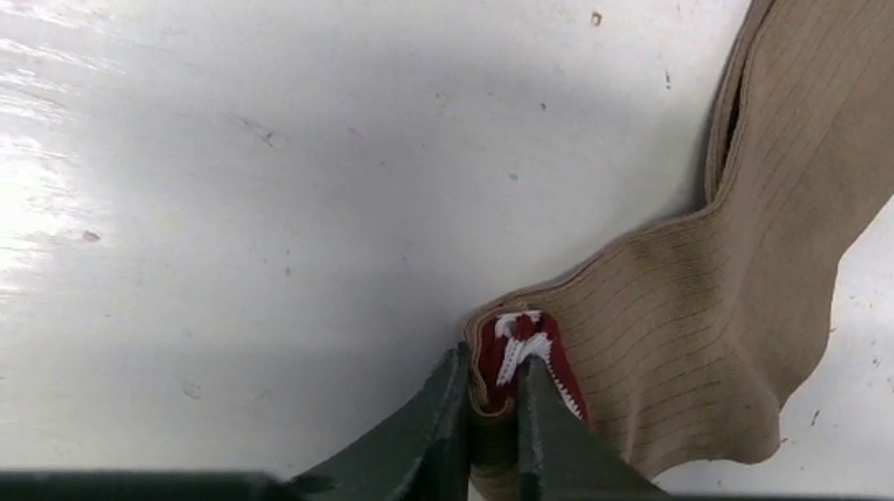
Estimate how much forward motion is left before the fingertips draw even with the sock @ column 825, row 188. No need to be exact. 7 centimetres
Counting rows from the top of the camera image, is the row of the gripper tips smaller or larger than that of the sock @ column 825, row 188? larger
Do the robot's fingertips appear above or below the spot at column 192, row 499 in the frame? above
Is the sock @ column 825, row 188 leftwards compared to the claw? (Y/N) N
